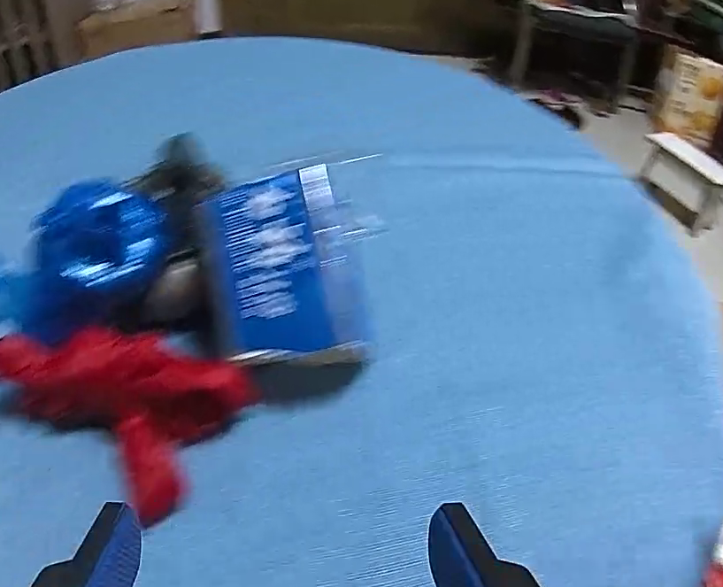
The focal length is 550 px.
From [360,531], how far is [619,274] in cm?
25.3

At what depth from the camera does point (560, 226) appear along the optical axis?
382mm

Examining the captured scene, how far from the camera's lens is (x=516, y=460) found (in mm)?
235

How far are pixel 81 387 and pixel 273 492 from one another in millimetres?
97

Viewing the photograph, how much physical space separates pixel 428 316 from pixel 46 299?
0.201m

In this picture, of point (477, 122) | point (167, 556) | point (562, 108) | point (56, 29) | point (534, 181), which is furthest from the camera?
point (562, 108)

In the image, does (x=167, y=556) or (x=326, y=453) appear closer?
(x=167, y=556)

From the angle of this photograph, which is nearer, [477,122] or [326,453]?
[326,453]

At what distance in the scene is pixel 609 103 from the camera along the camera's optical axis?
2.308 metres

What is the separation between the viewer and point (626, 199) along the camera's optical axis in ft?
1.406

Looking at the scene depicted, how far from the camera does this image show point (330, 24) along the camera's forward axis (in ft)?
8.175

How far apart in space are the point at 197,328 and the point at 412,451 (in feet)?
0.430

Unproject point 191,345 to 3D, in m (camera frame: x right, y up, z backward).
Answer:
(-0.088, -0.026, -0.272)

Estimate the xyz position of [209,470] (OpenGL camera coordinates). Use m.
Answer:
(-0.065, -0.076, -0.219)

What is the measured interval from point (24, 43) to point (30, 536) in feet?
6.955

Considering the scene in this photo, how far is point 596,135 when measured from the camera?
2.059 meters

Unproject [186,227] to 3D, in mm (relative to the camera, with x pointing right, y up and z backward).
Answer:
(-89, 36, -268)

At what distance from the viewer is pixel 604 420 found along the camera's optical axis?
255 millimetres

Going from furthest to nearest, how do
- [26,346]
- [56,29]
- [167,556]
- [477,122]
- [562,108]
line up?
[562,108]
[56,29]
[477,122]
[26,346]
[167,556]

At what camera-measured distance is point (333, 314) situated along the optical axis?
0.776ft

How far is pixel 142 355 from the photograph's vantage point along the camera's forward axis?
8.80 inches

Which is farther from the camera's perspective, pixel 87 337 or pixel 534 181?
pixel 534 181

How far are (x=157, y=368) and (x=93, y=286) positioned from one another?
0.056m
